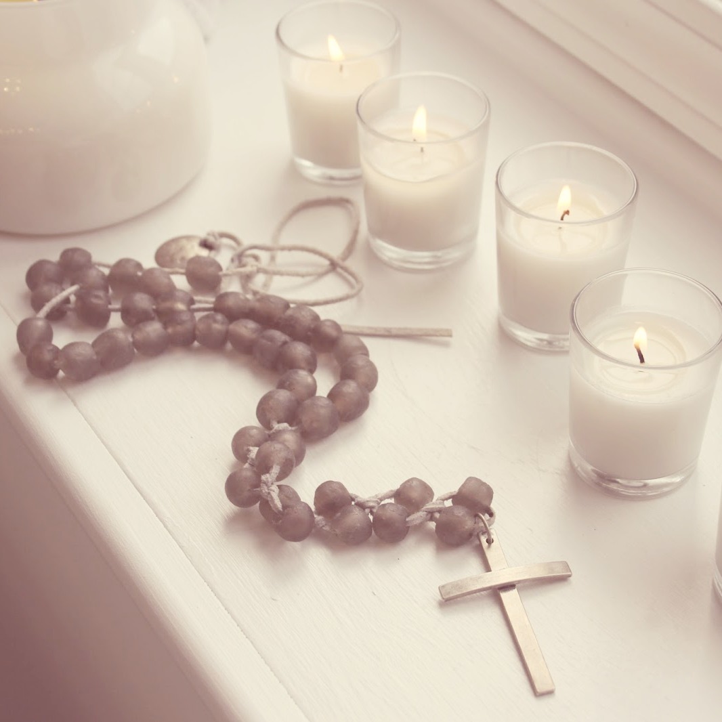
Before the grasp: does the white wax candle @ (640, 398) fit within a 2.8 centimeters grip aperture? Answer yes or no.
No
